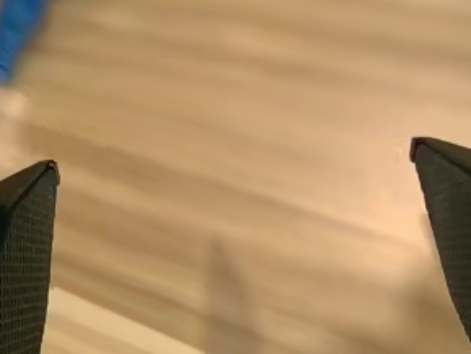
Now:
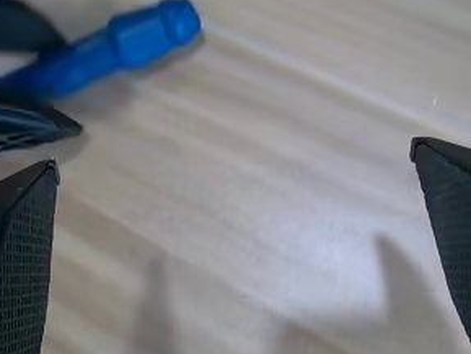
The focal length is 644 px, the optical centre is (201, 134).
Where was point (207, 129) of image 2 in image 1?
[183, 47]
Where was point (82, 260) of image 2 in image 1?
[90, 189]
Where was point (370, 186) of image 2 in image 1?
[342, 63]
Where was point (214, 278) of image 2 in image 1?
[213, 181]
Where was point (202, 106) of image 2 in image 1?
[175, 27]
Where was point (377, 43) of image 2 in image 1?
out of view
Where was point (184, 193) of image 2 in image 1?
[173, 110]
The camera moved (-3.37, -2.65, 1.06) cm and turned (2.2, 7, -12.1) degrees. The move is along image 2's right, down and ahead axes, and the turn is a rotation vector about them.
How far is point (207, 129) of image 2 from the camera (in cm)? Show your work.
Same point in image 1: (183, 47)
Lens distortion: small
Corrected for the turn = (183, 47) rotated by (-2.2, -7, 12.1) degrees = (121, 61)
Shift in x = 121 − 207 = -86 px
Pixels from centre = 121 − 201 = -80 px
Depth = (focal length × move right − pixels from centre × move ahead) ÷ shift = (644 × (-3.37) − (-80) × 1.06) ÷ (-86) = (-2170.28 − (-84.8)) ÷ (-86) = -2085.48 ÷ (-86) = 24.2 cm
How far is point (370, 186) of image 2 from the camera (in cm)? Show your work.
Same point in image 1: (342, 63)
Lens distortion: small
Corrected for the turn = (342, 63) rotated by (-2.2, -7, 12.1) degrees = (270, 111)
Shift in x = 270 − 370 = -100 px
Pixels from centre = 270 − 201 = 69 px
Depth = (focal length × move right − pixels from centre × move ahead) ÷ shift = (644 × (-3.37) − 69 × 1.06) ÷ (-100) = (-2170.28 − 73.14) ÷ (-100) = -2243.42 ÷ (-100) = 22.4 cm
